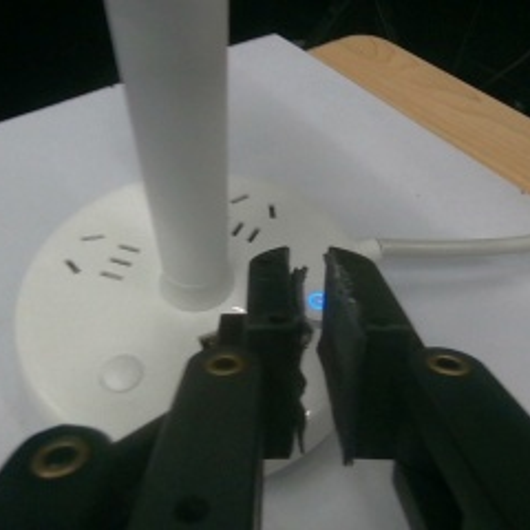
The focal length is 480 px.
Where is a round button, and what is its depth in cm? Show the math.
Position in the image: (122, 369)
Edge pixels: (100, 374), (142, 374)
Apparent size = 142 - 100 = 42 px
Real size ≈ 1.2 cm
Depth = focal length · real size / apparent size = 480 · 1.2 / 42 = 13.7 cm
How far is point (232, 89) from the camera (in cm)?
28.8
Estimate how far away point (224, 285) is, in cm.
14.8
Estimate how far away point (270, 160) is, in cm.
24.7
